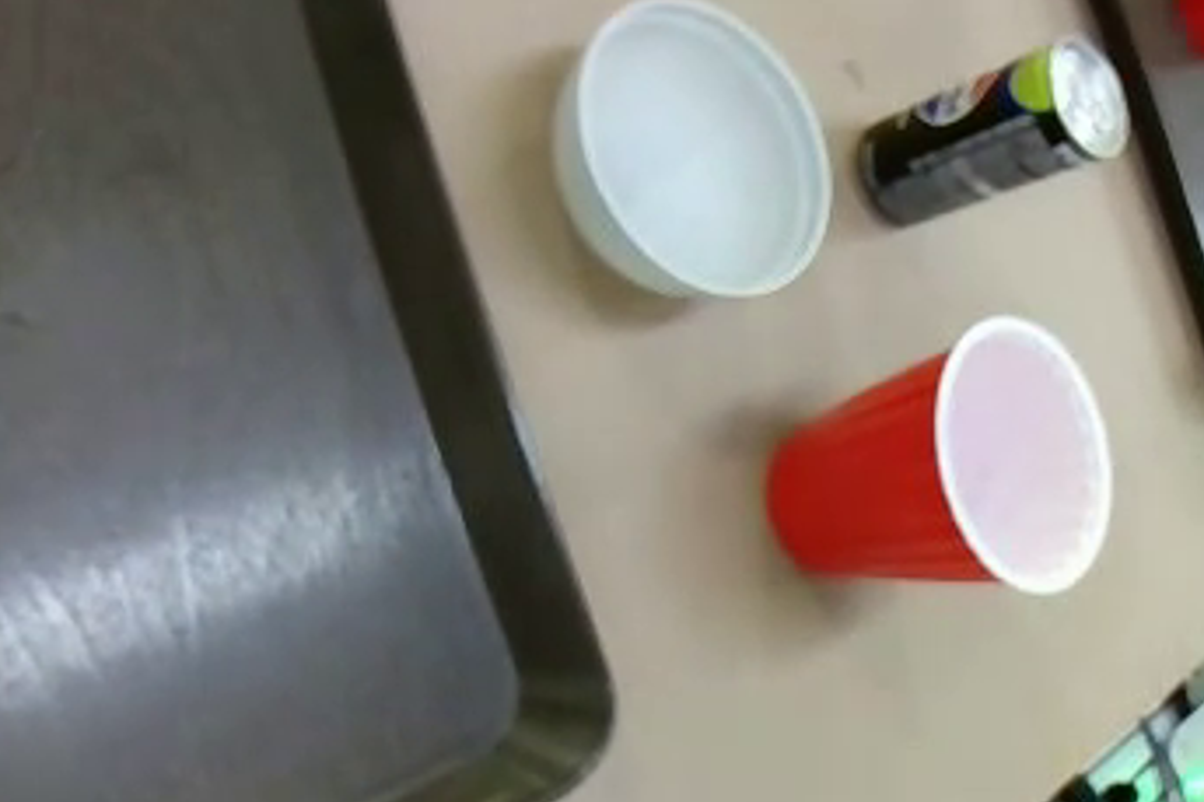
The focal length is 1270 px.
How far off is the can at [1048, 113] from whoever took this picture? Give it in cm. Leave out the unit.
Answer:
47.7
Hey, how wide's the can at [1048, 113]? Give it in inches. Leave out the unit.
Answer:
1.9
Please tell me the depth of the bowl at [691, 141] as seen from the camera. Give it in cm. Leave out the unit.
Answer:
47.9
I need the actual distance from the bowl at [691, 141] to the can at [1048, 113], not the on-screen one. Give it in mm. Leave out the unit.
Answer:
140
